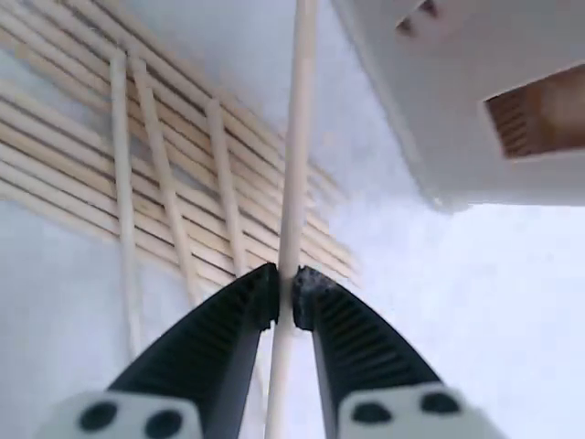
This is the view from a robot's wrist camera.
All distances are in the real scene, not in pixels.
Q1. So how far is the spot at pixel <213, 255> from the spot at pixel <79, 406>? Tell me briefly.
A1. It's about 3.9 in.

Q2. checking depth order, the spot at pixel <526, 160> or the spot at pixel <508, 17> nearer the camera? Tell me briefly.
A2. The nearer one is the spot at pixel <508, 17>.

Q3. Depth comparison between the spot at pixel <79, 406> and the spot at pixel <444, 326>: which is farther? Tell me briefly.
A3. The spot at pixel <444, 326> lies farther out.

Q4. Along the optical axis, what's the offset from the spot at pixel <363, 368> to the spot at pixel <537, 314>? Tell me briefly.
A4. By about 5.4 in.

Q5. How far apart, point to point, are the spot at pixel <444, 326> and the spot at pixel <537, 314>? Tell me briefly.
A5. About 2.3 in apart.

